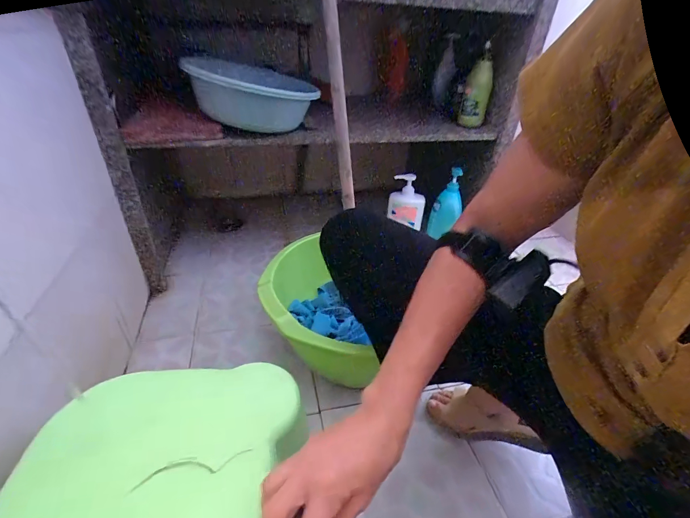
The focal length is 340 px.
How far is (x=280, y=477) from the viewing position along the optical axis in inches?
10.98

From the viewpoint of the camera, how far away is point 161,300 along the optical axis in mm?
864

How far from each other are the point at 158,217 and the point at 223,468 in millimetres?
668

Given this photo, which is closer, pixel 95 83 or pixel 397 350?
pixel 397 350

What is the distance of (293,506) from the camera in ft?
0.86

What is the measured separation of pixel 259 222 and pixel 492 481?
80.3 centimetres

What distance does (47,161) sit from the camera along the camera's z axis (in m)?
0.60

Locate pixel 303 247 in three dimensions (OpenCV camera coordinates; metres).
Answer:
(-0.093, -0.025, 0.764)

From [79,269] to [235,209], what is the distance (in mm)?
385

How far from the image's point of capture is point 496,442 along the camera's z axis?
0.58 metres

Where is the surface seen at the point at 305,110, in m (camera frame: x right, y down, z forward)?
(-0.084, -0.318, 0.726)

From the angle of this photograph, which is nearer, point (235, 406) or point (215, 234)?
point (235, 406)

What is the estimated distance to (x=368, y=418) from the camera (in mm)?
308

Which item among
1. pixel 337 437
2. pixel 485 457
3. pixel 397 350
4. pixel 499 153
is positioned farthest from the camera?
pixel 499 153

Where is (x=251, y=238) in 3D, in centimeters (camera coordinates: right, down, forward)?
(-27.8, -6.2, 101.1)

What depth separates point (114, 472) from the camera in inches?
12.52

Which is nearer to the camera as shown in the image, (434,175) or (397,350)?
(397,350)

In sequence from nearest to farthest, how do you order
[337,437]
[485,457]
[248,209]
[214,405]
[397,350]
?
1. [337,437]
2. [397,350]
3. [214,405]
4. [485,457]
5. [248,209]

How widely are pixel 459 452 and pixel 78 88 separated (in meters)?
0.92

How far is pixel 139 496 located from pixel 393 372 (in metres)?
0.26

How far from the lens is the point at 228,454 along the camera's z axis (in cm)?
34.8

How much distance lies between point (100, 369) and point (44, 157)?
0.38m

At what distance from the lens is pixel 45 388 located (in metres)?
0.49
